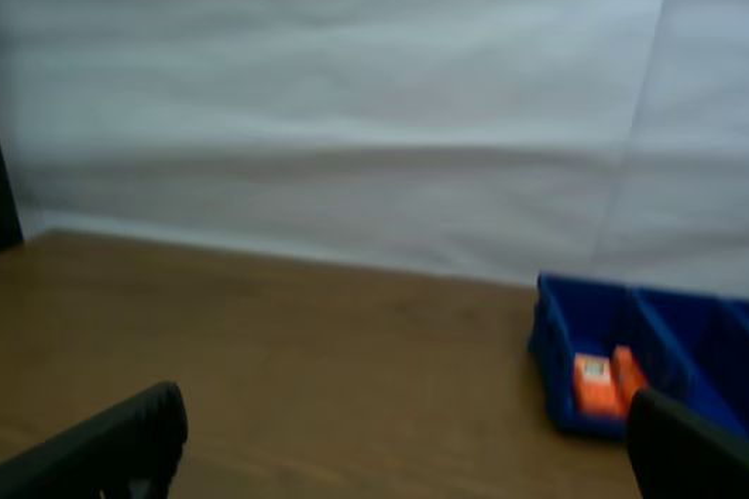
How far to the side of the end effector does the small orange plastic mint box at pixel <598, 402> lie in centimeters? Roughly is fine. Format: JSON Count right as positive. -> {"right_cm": 16}
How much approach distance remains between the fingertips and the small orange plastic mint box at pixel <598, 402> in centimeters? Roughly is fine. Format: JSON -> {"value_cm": 24}
